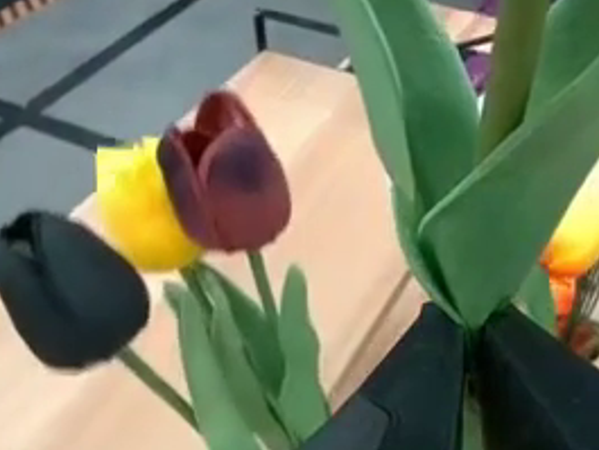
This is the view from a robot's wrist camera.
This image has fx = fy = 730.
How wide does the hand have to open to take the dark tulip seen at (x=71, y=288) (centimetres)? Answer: 4.4cm.
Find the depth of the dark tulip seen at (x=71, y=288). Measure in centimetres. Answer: 18.6cm.
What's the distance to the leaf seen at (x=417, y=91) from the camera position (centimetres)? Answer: 10.8cm.
